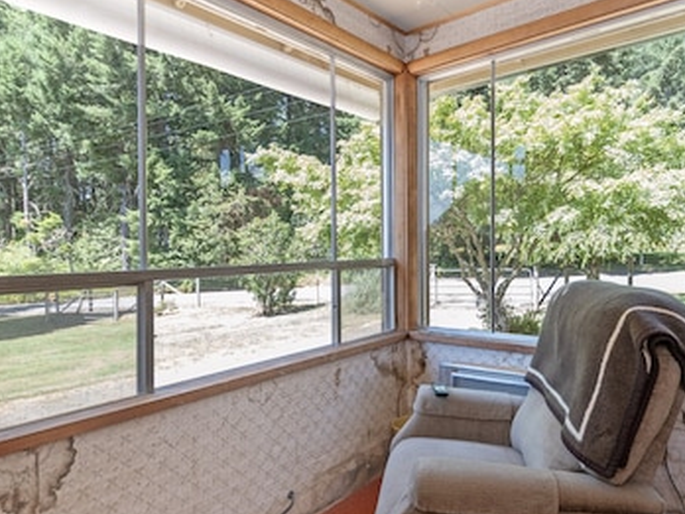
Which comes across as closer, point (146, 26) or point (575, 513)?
point (575, 513)

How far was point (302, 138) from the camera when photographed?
95.3 inches

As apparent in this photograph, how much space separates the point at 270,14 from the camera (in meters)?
2.15

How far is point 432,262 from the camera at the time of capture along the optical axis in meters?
2.85

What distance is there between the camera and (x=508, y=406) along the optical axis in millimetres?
1878

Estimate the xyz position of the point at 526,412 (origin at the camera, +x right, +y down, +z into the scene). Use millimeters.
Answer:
(762, 630, 1775)

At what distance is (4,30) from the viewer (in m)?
1.53

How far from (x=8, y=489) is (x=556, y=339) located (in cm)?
183

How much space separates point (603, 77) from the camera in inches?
85.0

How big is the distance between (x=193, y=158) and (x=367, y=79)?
1.26 m

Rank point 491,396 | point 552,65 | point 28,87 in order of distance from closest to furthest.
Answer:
point 28,87, point 491,396, point 552,65

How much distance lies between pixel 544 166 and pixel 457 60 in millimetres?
814

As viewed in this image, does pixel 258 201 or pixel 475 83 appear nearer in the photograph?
pixel 258 201

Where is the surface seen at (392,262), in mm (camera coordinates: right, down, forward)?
(348, 35, 2862)

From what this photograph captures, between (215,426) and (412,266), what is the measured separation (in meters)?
1.45

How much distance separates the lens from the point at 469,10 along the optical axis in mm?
2513

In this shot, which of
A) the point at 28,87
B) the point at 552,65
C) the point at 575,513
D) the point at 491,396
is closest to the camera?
the point at 575,513

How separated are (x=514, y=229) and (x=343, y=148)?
3.55 ft

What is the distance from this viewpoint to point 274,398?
7.01 feet

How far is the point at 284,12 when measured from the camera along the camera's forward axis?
84.9 inches

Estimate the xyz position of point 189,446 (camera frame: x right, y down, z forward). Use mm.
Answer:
(-554, 718, 1851)

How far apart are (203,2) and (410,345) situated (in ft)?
6.84

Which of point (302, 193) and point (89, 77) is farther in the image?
point (302, 193)
